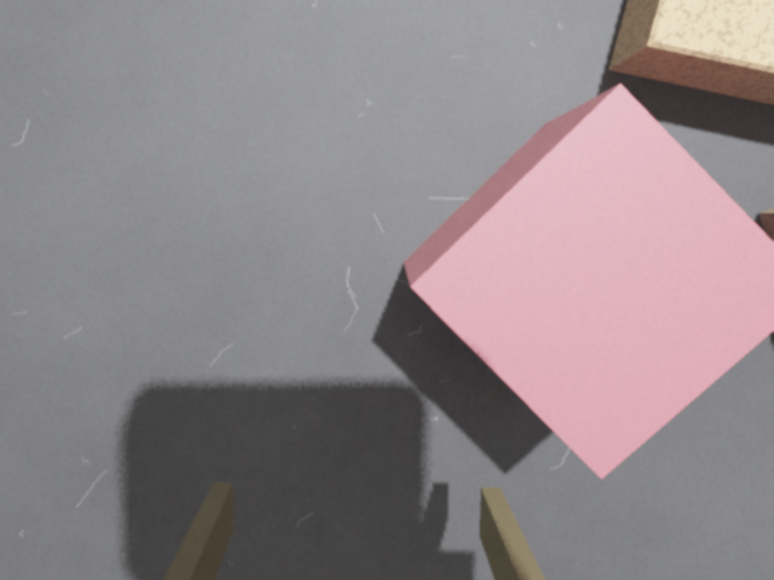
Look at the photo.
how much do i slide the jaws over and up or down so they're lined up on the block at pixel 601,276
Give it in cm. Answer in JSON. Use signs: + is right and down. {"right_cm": 4.0, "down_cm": -4.6}
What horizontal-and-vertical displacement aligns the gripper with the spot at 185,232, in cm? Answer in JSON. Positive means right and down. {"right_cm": -4.3, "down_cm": -5.0}
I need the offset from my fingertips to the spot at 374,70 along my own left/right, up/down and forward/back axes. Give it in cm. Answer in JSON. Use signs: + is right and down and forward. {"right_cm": 0.4, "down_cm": -8.9, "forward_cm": 3.9}
